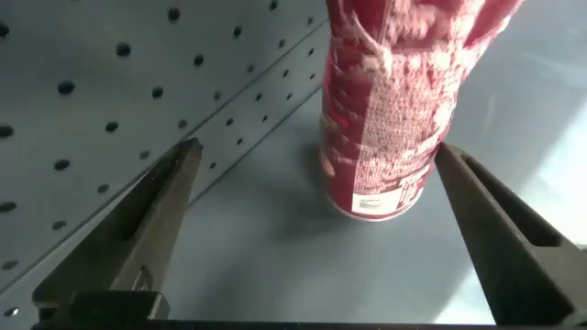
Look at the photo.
1. From this vantage point, how far off is the spot at pixel 131,119, in m?
0.136
2. please estimate depth for the spot at pixel 193,292
Report lengths in m.
0.180
3. Is distance camera to the spot at pixel 88,263 smaller than 0.1 m? Reply YES or NO.
YES.
4. Taking 0.32 m as the threshold, is the spot at pixel 331,254 beyond it from the camera? Reply YES or NO.
NO.
